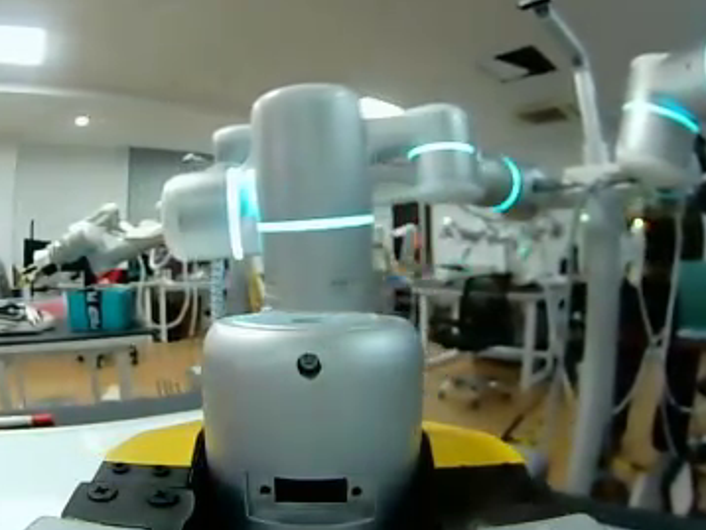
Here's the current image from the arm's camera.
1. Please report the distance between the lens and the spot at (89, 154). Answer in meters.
Approximately 4.136 m.
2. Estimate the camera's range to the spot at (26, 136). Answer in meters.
3.536 m.
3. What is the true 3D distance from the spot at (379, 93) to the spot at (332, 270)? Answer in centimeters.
385.5 cm
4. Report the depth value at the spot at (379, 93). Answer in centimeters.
Around 379.5 cm.
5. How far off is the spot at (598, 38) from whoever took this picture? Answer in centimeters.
The camera is 239.8 cm from the spot at (598, 38).
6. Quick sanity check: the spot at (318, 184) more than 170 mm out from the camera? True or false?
true
